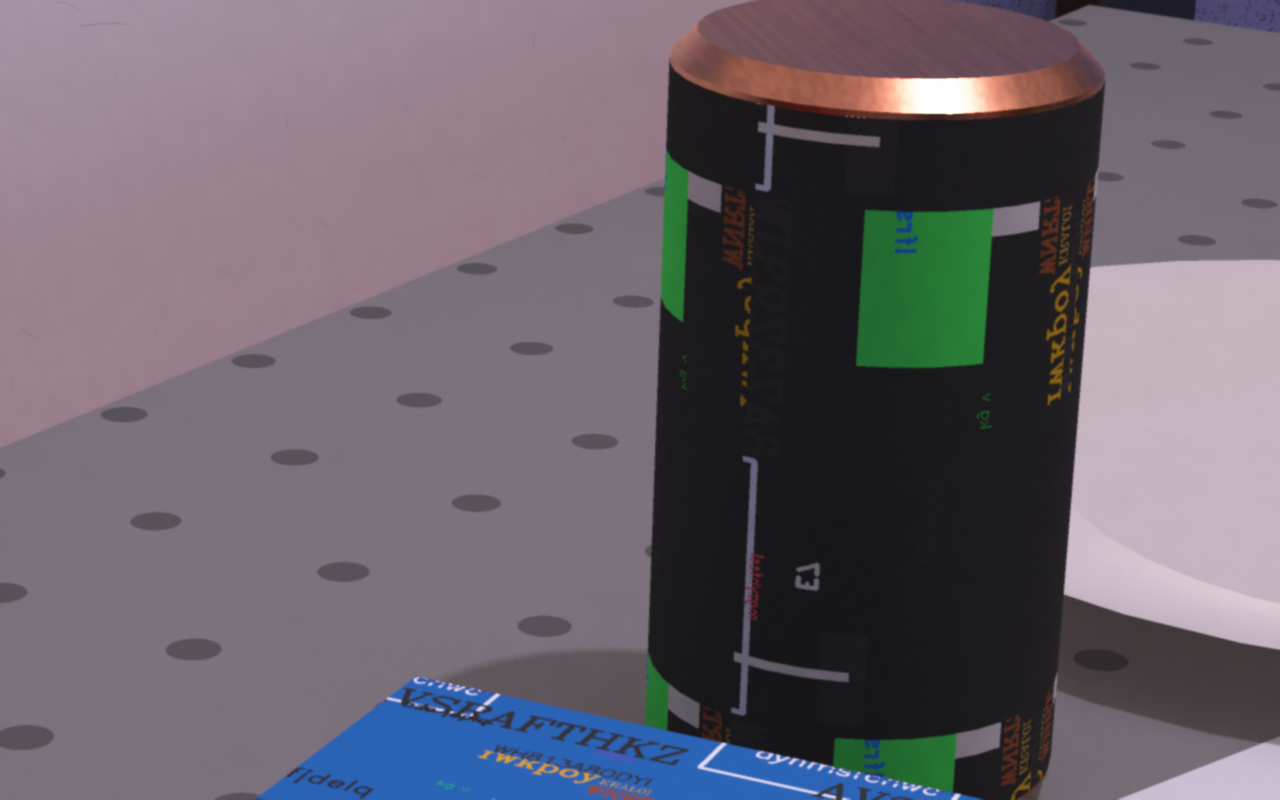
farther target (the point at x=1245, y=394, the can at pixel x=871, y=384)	The point at x=1245, y=394
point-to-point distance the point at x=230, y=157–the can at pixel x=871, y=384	40.9 cm
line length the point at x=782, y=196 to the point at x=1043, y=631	8.5 cm
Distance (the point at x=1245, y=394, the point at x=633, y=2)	36.1 cm
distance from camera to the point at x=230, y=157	85.8 cm
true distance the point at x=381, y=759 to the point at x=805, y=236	9.9 cm
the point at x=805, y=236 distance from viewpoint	47.5 cm
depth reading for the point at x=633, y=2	102.2 cm
